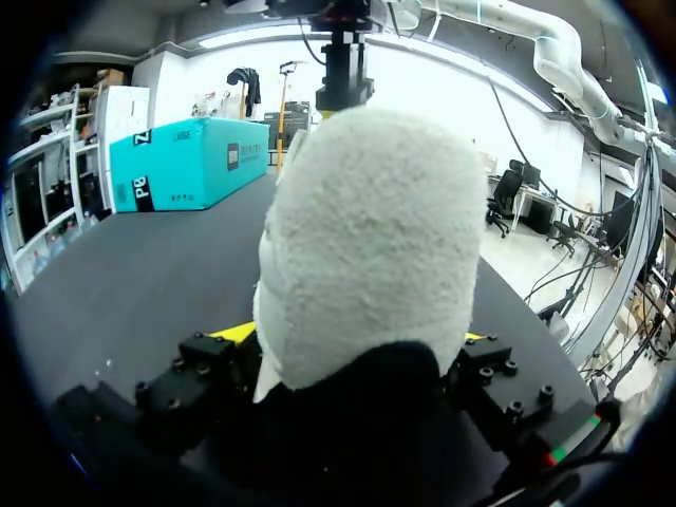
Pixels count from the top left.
range to point x=166, y=293 ... 14.0 cm
how much farther point x=199, y=86 is than point x=398, y=182 ... 217.6 cm
farther item, point x=222, y=96 vs point x=458, y=203 ... point x=222, y=96
point x=412, y=153 observed depth ... 4.5 cm
